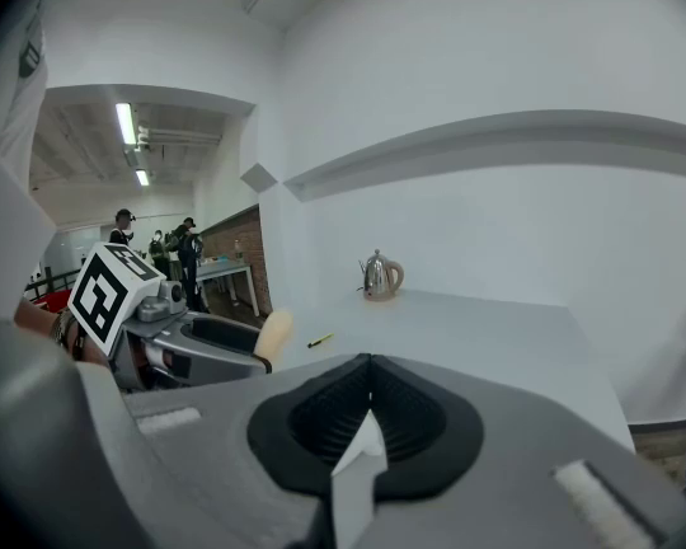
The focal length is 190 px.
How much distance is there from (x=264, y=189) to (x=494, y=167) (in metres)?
1.520

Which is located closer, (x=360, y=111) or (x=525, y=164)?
(x=525, y=164)

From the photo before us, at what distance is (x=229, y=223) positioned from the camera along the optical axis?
2.915 metres

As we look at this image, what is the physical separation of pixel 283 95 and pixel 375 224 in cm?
123.3

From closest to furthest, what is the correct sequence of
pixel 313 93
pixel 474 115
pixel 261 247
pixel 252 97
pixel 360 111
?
pixel 474 115
pixel 360 111
pixel 313 93
pixel 252 97
pixel 261 247

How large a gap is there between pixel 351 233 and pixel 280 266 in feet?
2.131

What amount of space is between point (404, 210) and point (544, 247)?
2.051 ft

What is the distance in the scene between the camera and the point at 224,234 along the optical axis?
10.627 feet

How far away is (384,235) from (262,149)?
3.366ft

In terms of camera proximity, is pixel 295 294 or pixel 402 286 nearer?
pixel 402 286

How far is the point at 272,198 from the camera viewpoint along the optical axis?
1.361m

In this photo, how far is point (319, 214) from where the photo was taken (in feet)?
4.215

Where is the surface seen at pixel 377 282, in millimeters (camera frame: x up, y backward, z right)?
(-39, -874, 160)

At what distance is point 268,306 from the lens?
235.1 cm

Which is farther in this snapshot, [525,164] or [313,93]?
[313,93]

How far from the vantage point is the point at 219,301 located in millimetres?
3485

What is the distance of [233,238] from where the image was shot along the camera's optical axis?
286.4 centimetres

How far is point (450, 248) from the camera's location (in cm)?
75.9

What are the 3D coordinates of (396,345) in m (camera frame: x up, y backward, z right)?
(-0.205, -0.526, 0.152)

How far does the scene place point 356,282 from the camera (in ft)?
3.951

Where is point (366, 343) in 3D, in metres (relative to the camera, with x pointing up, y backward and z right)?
(-0.206, -0.556, 0.067)

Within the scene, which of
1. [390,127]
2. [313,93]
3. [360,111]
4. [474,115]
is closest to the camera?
[474,115]

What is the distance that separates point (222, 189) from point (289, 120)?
6.782ft
